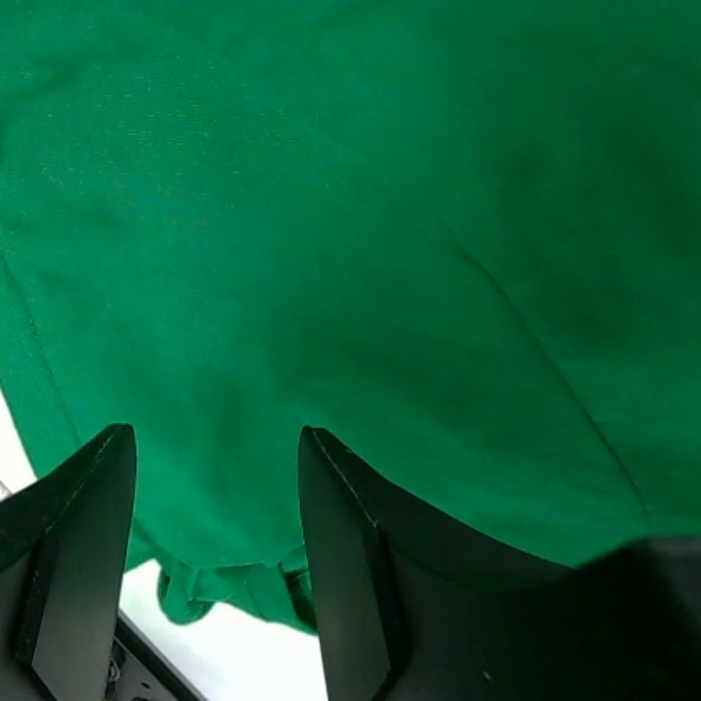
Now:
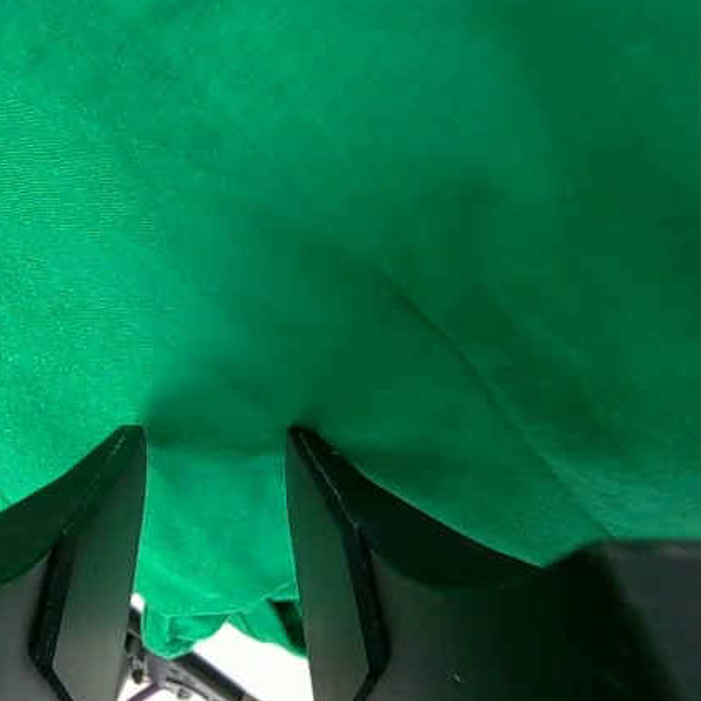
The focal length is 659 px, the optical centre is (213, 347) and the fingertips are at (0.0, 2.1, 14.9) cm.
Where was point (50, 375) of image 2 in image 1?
[140, 322]
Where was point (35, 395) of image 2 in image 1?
[123, 340]
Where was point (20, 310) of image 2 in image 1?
[129, 261]
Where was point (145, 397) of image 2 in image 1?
[218, 346]
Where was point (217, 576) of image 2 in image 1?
[251, 523]
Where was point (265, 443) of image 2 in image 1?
[317, 391]
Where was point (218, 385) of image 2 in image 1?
[288, 333]
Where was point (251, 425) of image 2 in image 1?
[309, 370]
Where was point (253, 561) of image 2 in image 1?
[285, 514]
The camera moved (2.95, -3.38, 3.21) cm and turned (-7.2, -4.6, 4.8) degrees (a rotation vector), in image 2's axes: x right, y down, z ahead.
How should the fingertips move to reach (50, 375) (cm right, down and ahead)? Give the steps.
Match in image 1: (140, 322)
Lens distortion: small
Corrected for the turn = (140, 322) rotated by (7.2, 4.6, -4.8) degrees = (187, 243)
Shift in x = 187 - 50 = 137 px
Pixels from centre = 187 - 213 = -26 px
Depth = (focal length × move right - pixels from centre × move ahead) / shift = (659 × 2.95 - (-26) × 3.21) / 137 = (1944.05 - (-83.46)) / 137 = 2027.51 / 137 = 14.8 cm
Right of the camera = (x - centre x) × depth / focal length = (50 - 213) × 14.8 / 659 = -3.7 cm
Down from the camera = (y - centre y) × depth / focal length = (375 - 347) × 14.8 / 659 = 0.6 cm
Offset = (right, down, depth) - fingertips = (-3.7, 0.6, 14.8) - (0.0, 2.1, 14.9) = (-3.7, -1.5, -0.1) cm
If I closed now, would that point be between the fingertips? maybe
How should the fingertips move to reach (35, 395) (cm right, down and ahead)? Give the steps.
Match in image 1: (123, 340)
Lens distortion: small
Corrected for the turn = (123, 340) rotated by (7.2, 4.6, -4.8) degrees = (172, 262)
Shift in x = 172 - 35 = 137 px
Pixels from centre = 172 - 213 = -41 px
Depth = (focal length × move right - pixels from centre × move ahead) / shift = (659 × 2.95 - (-41) × 3.21) / 137 = (1944.05 - (-131.61)) / 137 = 2075.66 / 137 = 15.2 cm
Right of the camera = (x - centre x) × depth / focal length = (35 - 213) × 15.2 / 659 = -4.1 cm
Down from the camera = (y - centre y) × depth / focal length = (395 - 347) × 15.2 / 659 = 1.1 cm
Offset = (right, down, depth) - fingertips = (-4.1, 1.1, 15.2) - (0.0, 2.1, 14.9) = (-4.1, -1.0, 0.3) cm
If I closed now, would that point be between the fingertips? maybe
